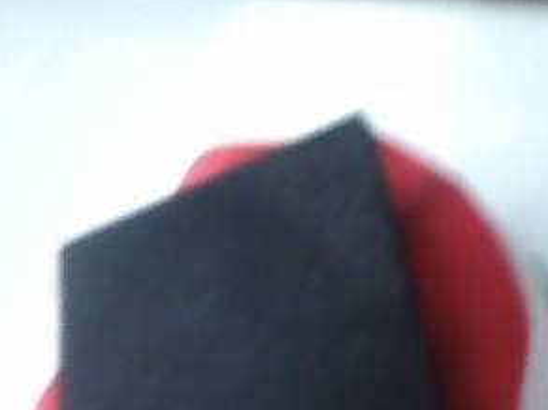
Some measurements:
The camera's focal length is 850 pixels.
How far off is pixel (473, 326) from whoever took this picture in centimetres? Return JSON. -> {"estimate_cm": 7.2}
How far into the scene is the white doll located at (492, 341), counting from the camera in centimetres? Return JSON. -> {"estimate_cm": 7.2}
I need to know: is pixel (524, 170) over 6.3 cm from the camera? Return JSON. -> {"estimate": true}
Tell me how far into the scene pixel (447, 294) sits, measured from the camera. Give it in centimetres. Return JSON. -> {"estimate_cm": 7.4}
How far away from the viewer does pixel (496, 100) sit in centimetres? Return JSON. -> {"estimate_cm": 13.0}
Check whether the distance from the camera to pixel (236, 63) exceeds 6.5 cm. Return JSON. -> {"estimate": true}
Along the viewing direction, how far away is pixel (166, 115) in centimetres? Return JSON. -> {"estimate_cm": 16.5}
